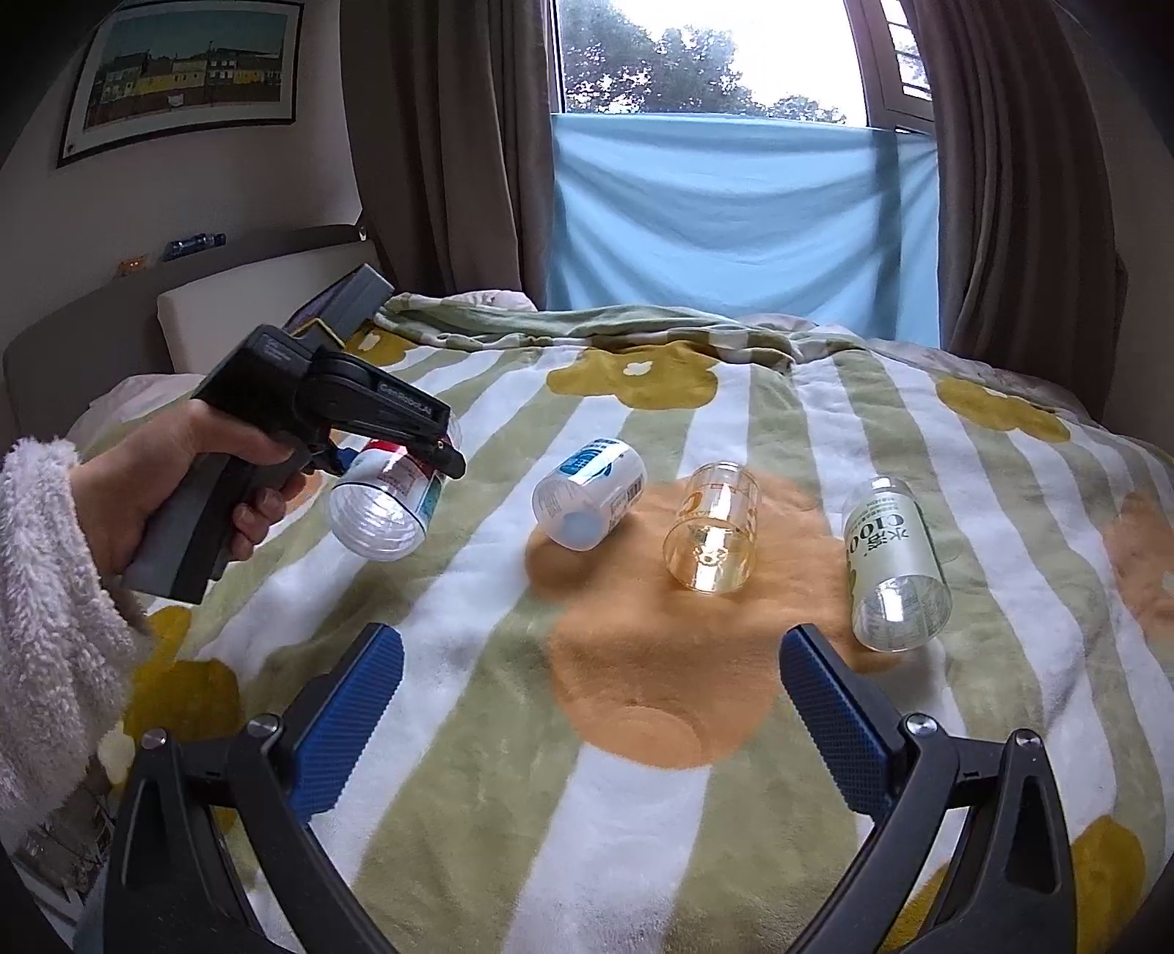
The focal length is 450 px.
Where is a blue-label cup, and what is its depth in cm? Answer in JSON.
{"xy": [591, 492], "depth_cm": 30.7}
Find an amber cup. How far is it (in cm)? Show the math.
Position in the image: (712, 536)
Opposite edges: (674, 525), (756, 530)
Apparent size = sqrt((756 - 674)^2 + (530 - 525)^2) = 82 px
True size: about 5.6 cm
Depth = focal length * true size / apparent size = 450 * 5.6 / 82 = 30.7 cm
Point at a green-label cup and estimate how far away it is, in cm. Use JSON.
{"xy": [892, 562], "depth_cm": 20.1}
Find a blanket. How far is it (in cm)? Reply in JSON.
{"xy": [661, 705], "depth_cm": 21.8}
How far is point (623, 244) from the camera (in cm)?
106.5
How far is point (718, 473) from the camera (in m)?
0.32
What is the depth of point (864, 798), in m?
0.06
